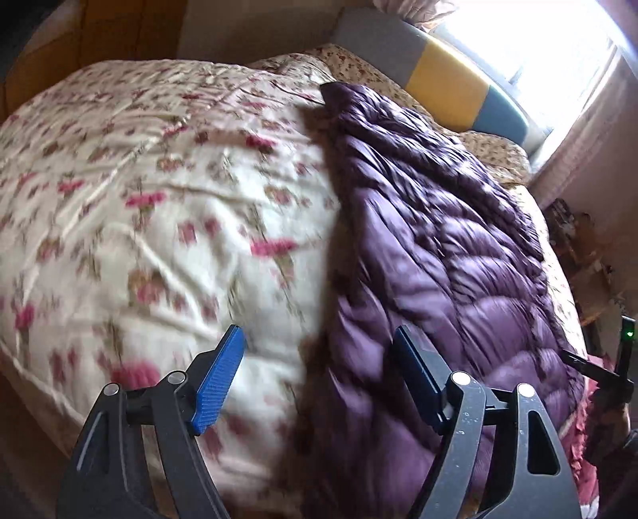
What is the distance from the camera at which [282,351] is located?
125mm

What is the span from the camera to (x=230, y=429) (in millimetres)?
95

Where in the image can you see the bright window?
(558, 48)

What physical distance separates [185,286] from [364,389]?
0.109 meters

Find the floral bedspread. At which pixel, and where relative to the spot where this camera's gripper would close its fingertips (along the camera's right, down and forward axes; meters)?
(160,200), offset (-0.114, -0.083, 0.015)

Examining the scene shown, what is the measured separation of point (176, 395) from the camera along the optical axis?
0.061 metres

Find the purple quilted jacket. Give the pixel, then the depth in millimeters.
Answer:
[439, 248], 197 millimeters

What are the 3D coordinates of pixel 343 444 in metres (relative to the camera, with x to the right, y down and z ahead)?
(0.012, 0.085, 0.095)

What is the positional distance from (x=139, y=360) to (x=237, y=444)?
0.208 feet

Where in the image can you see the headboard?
[451, 80]

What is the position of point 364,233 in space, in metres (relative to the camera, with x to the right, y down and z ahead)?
(0.030, -0.022, 0.161)

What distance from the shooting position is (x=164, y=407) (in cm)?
5.4

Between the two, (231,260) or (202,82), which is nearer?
(231,260)

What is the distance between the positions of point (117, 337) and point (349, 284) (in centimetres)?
13.9

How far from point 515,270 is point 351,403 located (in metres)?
0.261

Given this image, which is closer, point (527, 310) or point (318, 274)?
point (318, 274)

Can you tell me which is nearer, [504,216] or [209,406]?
[209,406]

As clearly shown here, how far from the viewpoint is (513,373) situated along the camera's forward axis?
0.137 metres

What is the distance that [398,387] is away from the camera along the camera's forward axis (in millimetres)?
107

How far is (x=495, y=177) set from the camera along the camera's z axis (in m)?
0.929

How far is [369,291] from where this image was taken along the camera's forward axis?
142 millimetres
